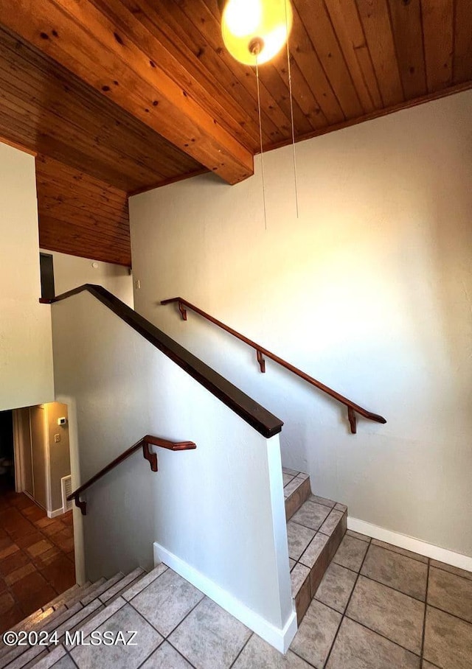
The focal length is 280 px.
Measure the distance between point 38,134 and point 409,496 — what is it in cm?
387

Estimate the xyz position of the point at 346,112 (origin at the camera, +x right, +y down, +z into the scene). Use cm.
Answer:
(77, -154, 192)

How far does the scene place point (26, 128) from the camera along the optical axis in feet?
7.18

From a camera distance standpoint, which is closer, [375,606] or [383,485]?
[375,606]

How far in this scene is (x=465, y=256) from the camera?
1.66m

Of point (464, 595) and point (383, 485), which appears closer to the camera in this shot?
point (464, 595)

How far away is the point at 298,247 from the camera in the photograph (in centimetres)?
218

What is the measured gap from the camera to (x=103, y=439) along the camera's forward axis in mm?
2197

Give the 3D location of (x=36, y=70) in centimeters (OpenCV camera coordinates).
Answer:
(-122, -162, 170)

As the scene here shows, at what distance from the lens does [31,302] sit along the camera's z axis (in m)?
2.43

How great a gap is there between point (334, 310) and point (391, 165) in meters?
1.02

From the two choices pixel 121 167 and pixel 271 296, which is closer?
pixel 271 296

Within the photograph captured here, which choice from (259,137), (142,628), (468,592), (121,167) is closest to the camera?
(142,628)

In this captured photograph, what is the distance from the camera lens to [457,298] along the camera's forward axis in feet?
5.54

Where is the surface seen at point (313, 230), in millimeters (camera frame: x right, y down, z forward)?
(587, -790, 2117)

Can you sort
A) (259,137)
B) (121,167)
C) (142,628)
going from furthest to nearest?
(121,167), (259,137), (142,628)

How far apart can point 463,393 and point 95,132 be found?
3262 millimetres

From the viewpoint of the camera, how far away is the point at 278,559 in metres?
1.18

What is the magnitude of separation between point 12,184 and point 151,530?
9.62 feet

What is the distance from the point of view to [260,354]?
7.59ft

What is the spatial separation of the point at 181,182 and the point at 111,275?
118 inches

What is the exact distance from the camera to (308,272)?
2.14 meters

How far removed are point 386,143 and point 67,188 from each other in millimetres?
3043
